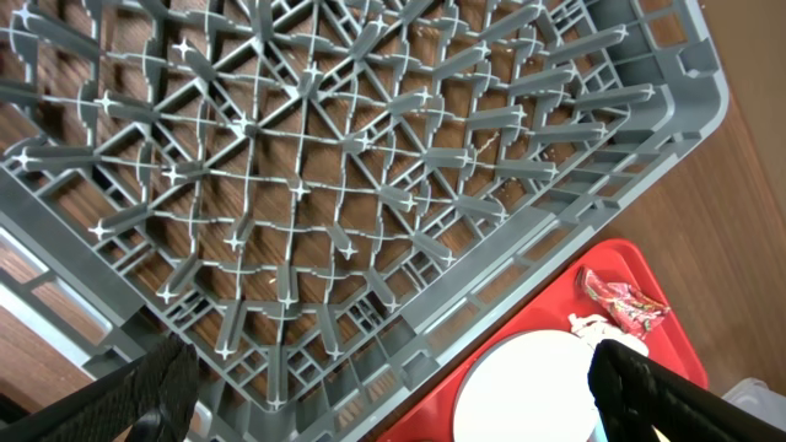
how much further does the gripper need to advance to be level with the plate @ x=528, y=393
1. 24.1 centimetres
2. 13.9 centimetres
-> 1. 24.1 centimetres
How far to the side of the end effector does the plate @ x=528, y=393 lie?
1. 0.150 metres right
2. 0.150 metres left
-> 1. 0.150 metres right
